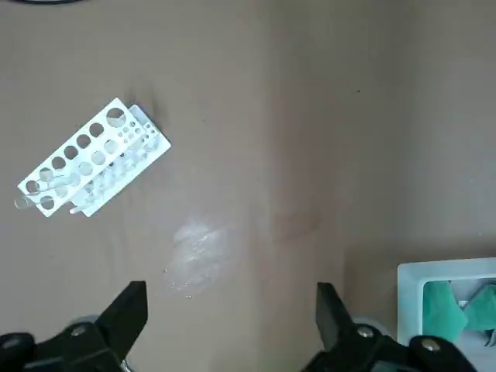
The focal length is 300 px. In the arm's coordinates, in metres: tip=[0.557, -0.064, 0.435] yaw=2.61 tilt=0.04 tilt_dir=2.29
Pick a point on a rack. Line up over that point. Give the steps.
Rack: at (93, 166)
Spot straight below the gripper: (240, 185)
Offset right in the image: about -0.237 m
Offset up in the image: about 0.044 m
Image right, in the arm's axes = (cos(yaw), sin(yaw)) = (cos(2.61), sin(2.61)) = (-0.862, 0.507)
Image up, in the arm's axes = (-sin(yaw), cos(yaw)) = (-0.507, -0.862)
Move = offset right * image right + offset up * image up = -0.237 * (-0.862, 0.507) + 0.044 * (-0.507, -0.862) = (0.182, -0.158) m
Target = tip + move = (0.557, -0.064) + (0.182, -0.158) = (0.739, -0.222) m
Distance to move = sqrt(0.182^2 + (-0.158)^2) = 0.241 m
Lined up to begin with (within 0.02 m)? 0.241 >= 0.02, so no
